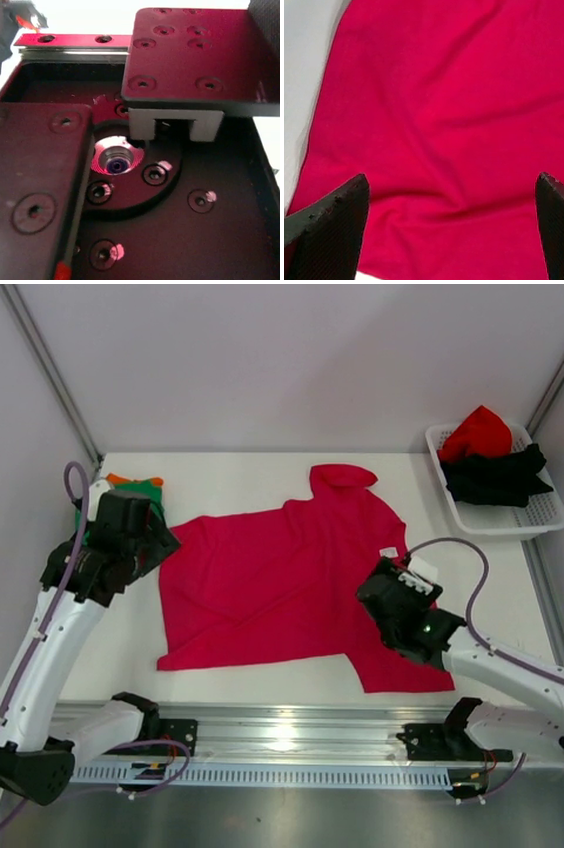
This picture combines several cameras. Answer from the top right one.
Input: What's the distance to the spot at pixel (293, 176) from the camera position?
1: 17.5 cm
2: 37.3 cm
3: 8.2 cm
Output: 2: 37.3 cm
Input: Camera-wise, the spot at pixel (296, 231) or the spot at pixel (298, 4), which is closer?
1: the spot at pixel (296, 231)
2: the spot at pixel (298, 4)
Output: 1: the spot at pixel (296, 231)
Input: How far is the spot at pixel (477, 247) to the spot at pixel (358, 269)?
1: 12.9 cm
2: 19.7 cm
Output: 1: 12.9 cm
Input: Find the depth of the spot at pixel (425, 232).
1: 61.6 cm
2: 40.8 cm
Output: 2: 40.8 cm
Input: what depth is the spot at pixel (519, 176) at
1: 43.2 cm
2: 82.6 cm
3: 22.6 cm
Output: 1: 43.2 cm
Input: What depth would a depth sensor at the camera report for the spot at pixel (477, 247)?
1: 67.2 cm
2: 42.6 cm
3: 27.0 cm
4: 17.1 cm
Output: 2: 42.6 cm
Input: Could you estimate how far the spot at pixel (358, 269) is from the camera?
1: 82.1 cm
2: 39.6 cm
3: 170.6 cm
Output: 2: 39.6 cm
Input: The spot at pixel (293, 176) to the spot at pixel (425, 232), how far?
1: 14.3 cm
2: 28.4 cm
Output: 1: 14.3 cm
